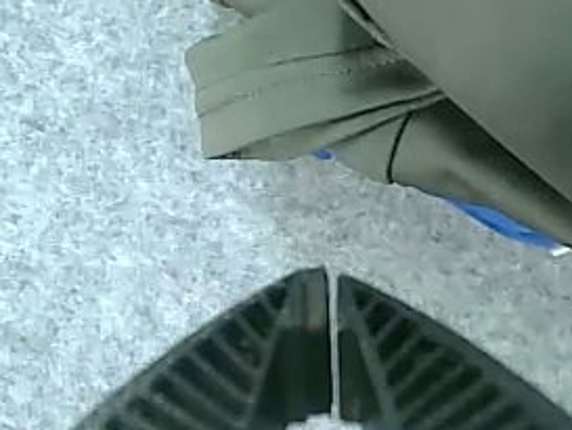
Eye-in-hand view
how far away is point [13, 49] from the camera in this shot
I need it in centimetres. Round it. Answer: Roughly 31cm from the viewpoint.
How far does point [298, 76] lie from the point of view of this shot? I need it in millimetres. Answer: It's about 227mm away.
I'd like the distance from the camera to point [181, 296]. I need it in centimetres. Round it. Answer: 30cm from the camera.
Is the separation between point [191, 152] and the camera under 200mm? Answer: nope
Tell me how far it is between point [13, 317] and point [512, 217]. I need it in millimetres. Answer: I'd say 183mm.
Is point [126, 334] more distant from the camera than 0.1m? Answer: yep
